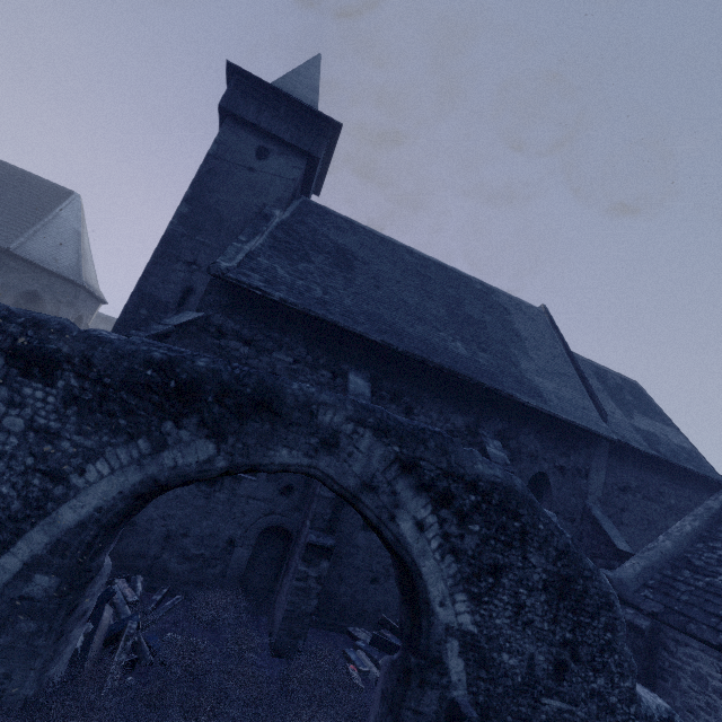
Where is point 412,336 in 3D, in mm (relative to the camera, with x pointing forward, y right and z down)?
(11016, 1566, -740)

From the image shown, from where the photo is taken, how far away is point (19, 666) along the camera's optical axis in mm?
4066

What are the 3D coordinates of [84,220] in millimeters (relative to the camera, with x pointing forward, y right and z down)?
(19094, -14648, -7429)

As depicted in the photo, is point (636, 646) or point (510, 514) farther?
point (636, 646)

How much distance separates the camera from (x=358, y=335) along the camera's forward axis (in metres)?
9.56

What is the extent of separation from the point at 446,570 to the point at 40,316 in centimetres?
671

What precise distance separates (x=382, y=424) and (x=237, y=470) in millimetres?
2137

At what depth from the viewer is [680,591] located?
862cm

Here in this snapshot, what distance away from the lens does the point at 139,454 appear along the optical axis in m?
4.70

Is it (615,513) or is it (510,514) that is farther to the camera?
(615,513)

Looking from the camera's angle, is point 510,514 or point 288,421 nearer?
point 288,421

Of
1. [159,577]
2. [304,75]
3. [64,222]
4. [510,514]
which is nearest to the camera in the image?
[510,514]

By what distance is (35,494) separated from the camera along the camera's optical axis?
439 cm

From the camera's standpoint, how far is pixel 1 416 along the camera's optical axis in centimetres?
446

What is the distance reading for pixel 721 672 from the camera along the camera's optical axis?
7180mm

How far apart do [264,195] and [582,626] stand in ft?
45.8

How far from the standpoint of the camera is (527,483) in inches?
432

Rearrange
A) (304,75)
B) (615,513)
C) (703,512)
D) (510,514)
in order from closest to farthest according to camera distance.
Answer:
(510,514) < (703,512) < (615,513) < (304,75)

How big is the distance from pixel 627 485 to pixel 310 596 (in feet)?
37.7

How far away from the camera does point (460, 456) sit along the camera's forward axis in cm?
557

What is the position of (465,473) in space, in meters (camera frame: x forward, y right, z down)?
(5.52, 1.60, 1.72)

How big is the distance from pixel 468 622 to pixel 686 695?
21.7ft

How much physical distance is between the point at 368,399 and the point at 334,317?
7.73ft
